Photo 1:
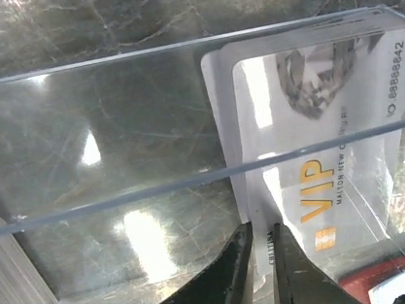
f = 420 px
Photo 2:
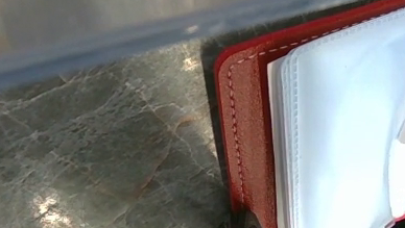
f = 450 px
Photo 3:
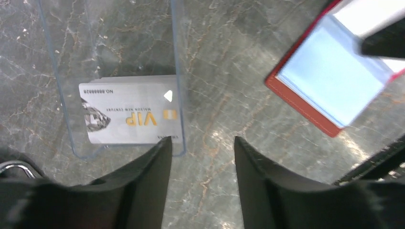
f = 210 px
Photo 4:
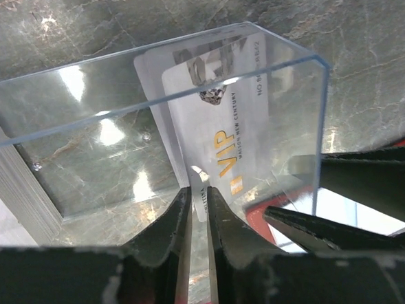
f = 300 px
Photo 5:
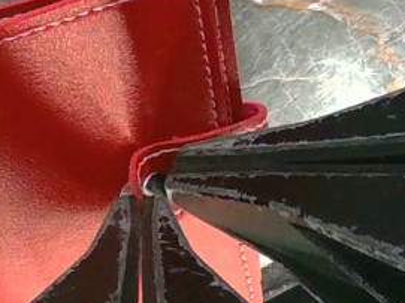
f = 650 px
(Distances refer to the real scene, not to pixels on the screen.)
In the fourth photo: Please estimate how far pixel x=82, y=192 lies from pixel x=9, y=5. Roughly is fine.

10 cm or so.

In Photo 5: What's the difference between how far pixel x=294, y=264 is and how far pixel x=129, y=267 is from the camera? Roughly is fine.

Pixel x=294, y=264 sits 4 cm further back.

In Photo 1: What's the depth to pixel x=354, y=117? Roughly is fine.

Roughly 12 cm from the viewpoint.

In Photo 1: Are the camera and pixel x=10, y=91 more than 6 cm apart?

yes

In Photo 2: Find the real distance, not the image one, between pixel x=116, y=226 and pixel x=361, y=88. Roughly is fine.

About 8 cm apart.

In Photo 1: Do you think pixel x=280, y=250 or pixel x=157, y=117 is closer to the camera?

Pixel x=280, y=250 is in front.

